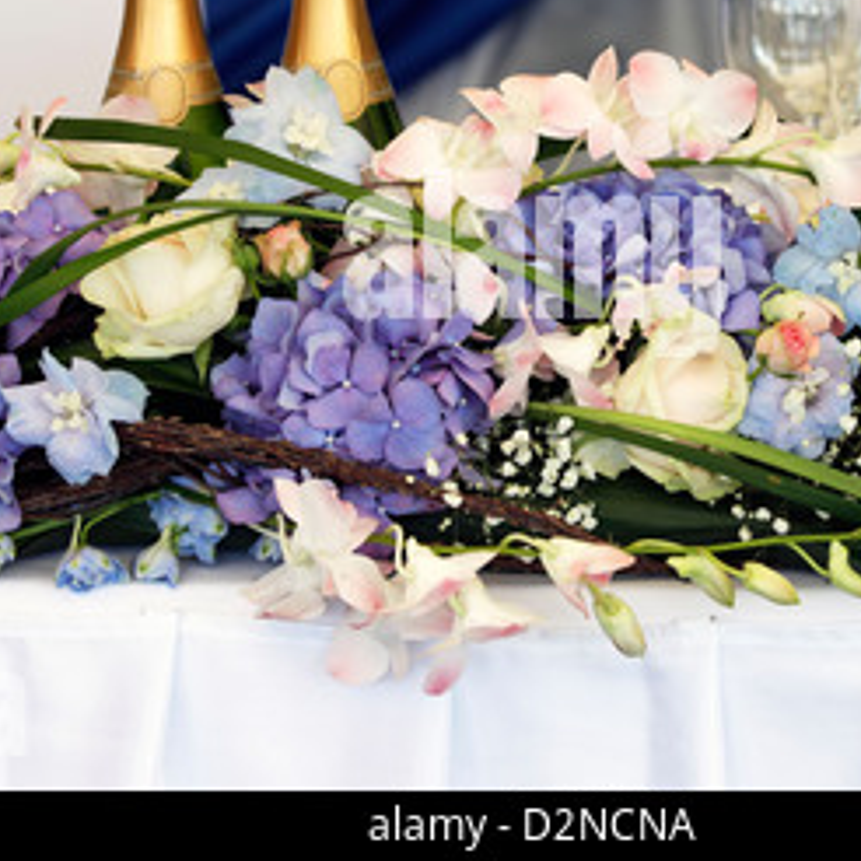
Pick the nearer of the long green leaf at 313,183 and the stemmed glass at 789,26.
the long green leaf

What is the depth value of the blue hydrangea at 638,243 in centimeters? Roughly is fine. Say it as you would aloud.
one hundred eighteen centimetres

Between the long green leaf at 313,183 and the point at 680,117, what's the distance in centimeters? Roughly is fine. Say it as you would aloud.
fourteen centimetres

What's the z-distance of the point at 680,117 from the camera in centimeters? Roughly is fine. Say it as you would aloud.
one hundred twenty centimetres

Give the 3D distance separating the stemmed glass at 789,26 and the blue hydrangea at 638,243. (Unit: centimeters) Roughly is fine. Say it as you would aloud.
fifty-four centimetres

How far is the point at 824,523 from where the picture was taken in centimeters? Roughly is fine. Say it as you would aloud.
one hundred twenty-one centimetres

